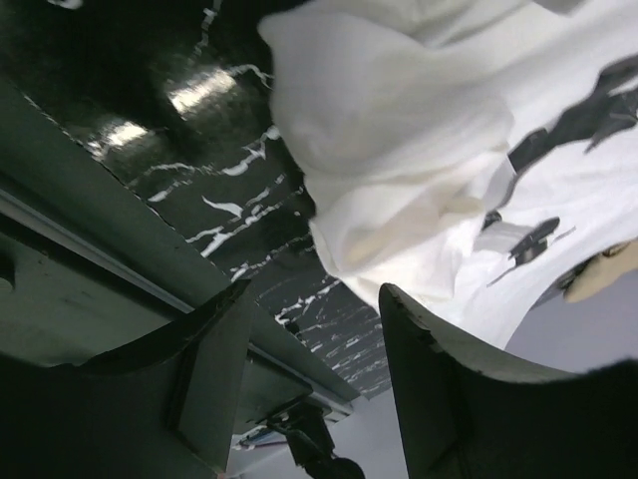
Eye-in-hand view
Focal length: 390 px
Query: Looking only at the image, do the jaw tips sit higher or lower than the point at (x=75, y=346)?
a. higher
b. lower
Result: a
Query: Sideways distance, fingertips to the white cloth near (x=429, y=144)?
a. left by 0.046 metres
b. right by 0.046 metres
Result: b
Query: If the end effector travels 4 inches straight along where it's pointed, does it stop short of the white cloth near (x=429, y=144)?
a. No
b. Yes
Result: a
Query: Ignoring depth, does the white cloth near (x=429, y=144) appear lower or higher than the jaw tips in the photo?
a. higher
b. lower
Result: a
